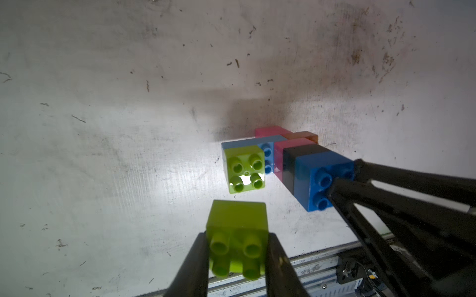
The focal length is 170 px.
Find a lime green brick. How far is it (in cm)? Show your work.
Pixel: (237, 224)
Opposite edges: (207, 238), (267, 241)
Apparent size = √((267 - 207)² + (241 - 238)²) = 60 px
Actual size ≈ 3.1 cm
Distance from the camera = focal length × actual size / apparent size = 170 × 3.1 / 60 = 8.8 cm
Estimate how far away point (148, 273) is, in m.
0.237
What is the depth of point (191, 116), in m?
0.188
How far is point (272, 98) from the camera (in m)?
0.202
